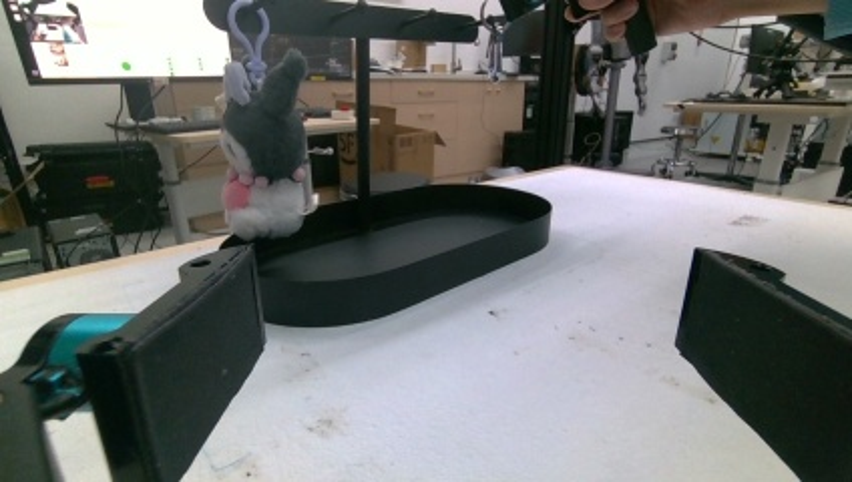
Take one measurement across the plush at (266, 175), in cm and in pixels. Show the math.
Actual size ≈ 10.3 cm
Opposite edges: (261, 82), (270, 235)
Size in the image = √((270 - 261)² + (235 - 82)²) = 153 px
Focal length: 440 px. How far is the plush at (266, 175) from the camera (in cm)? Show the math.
Depth = focal length · actual size / size in the image = 440 · 10.3 / 153 = 29.6 cm
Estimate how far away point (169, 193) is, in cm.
161.2
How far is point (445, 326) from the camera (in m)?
0.259
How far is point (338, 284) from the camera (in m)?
0.250
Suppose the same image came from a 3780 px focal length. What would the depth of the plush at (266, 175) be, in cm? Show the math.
Depth = focal length · actual size / size in the image = 3780 · 10.3 / 153 = 254.5 cm
